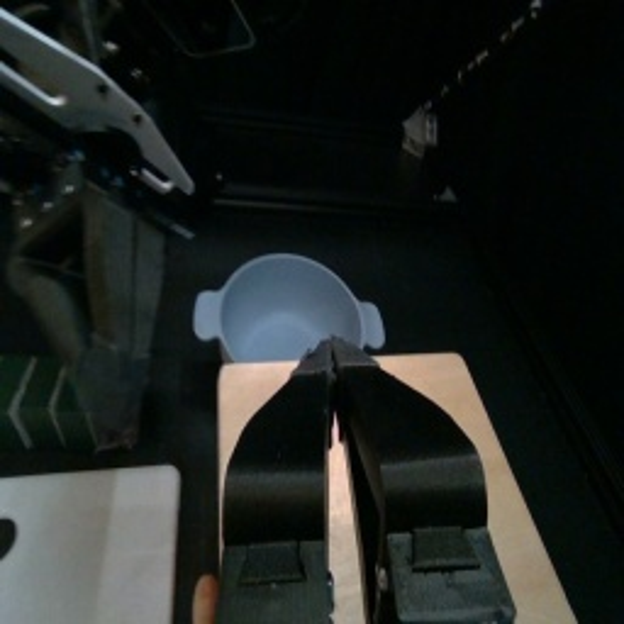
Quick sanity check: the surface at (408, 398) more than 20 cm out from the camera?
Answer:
Nope
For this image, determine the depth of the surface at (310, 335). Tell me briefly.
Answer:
It's about 38.5 cm away.
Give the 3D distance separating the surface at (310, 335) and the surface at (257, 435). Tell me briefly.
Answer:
Estimated: 30.3 cm.
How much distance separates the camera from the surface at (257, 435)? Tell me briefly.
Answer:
About 8.2 cm from the camera.
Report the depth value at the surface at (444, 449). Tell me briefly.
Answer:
Somewhere near 7.5 cm.
